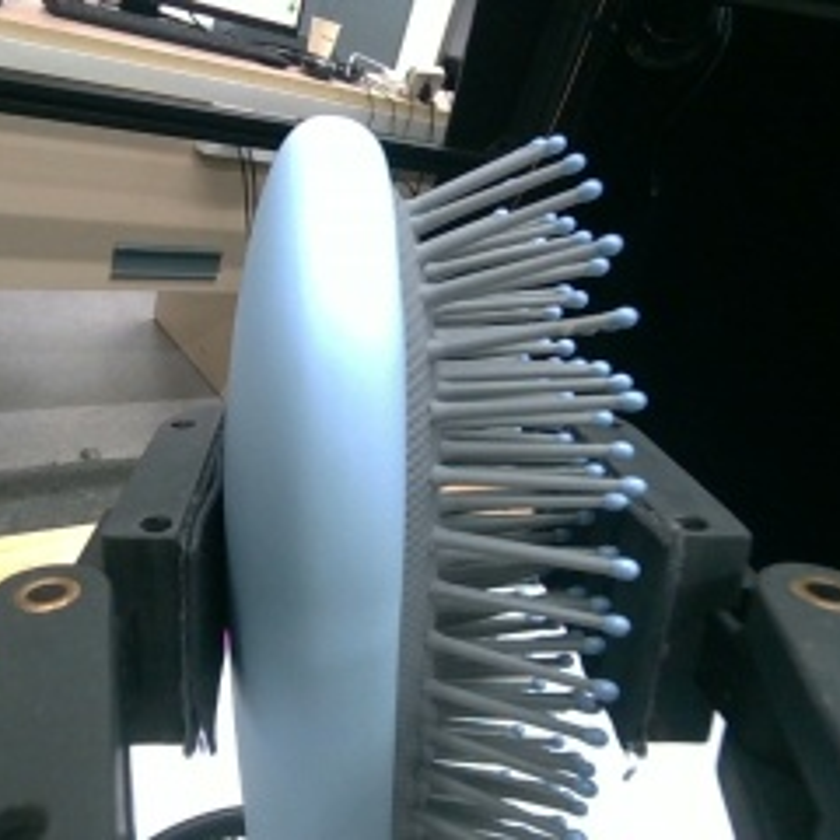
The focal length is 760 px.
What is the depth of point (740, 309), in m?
1.146
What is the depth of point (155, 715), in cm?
7.9
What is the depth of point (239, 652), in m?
0.082
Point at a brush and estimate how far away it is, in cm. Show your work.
Position in the image: (421, 484)
Endpoints: (225, 479), (635, 479)
Apparent span = 635 - 225 = 410 px
Physical span ~ 4.4 cm
Distance from the camera = focal length * physical span / apparent span = 760 * 4.4 / 410 = 8.2 cm
